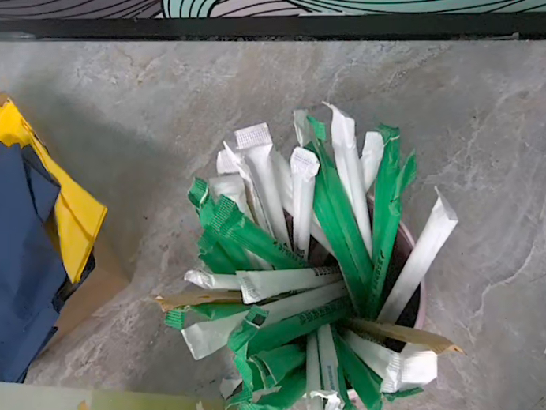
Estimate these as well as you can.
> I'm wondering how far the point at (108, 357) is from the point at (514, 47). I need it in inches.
approximately 17.1 inches
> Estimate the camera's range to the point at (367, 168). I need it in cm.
approximately 25.8 centimeters
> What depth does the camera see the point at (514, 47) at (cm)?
approximately 47.3 centimeters
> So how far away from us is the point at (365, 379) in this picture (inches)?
approximately 9.2 inches
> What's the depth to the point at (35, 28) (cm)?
approximately 62.4 centimeters
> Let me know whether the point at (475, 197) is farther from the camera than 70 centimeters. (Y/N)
N
